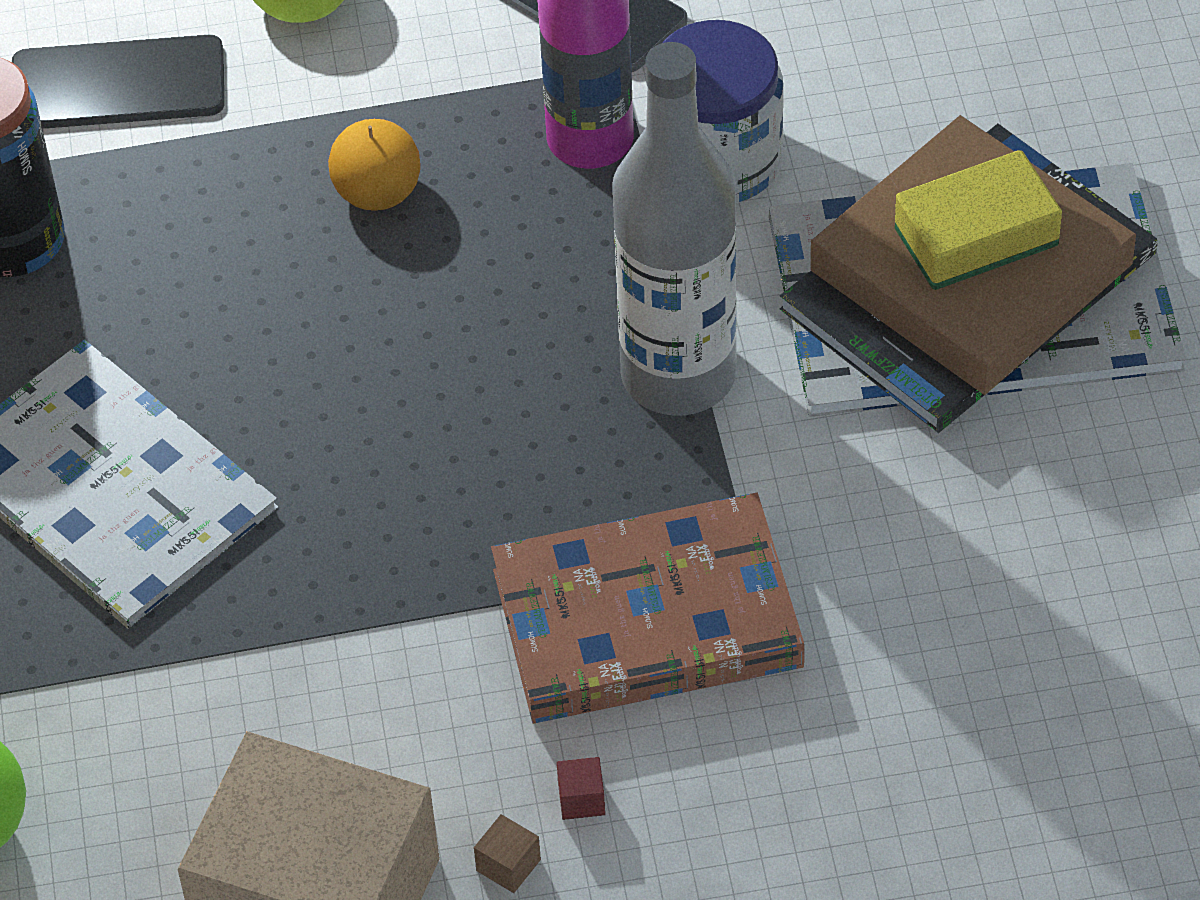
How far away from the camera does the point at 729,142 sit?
256.9cm

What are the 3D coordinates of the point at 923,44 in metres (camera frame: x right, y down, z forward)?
(0.225, -0.283, 2.708)

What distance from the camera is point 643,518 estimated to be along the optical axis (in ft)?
8.012

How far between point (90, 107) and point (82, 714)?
492 mm

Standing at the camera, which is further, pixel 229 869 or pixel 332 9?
pixel 332 9

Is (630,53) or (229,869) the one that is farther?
(630,53)

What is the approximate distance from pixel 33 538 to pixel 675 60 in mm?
524

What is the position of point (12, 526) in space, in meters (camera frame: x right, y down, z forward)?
(-0.375, 0.049, 2.482)

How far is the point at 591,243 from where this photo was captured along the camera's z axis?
260.9 centimetres

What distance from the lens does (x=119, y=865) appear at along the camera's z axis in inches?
92.05

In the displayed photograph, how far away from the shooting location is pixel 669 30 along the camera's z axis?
2709 millimetres

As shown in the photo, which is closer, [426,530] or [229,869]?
[229,869]

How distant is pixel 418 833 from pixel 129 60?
0.701 meters

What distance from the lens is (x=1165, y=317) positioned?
2543 mm

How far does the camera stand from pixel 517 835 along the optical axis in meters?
2.309

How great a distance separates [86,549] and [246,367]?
0.177 metres

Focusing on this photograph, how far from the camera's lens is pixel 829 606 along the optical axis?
2.432m

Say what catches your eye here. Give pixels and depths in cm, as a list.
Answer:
- book (647,607): 240.2 cm
- bottle (675,250): 238.5 cm
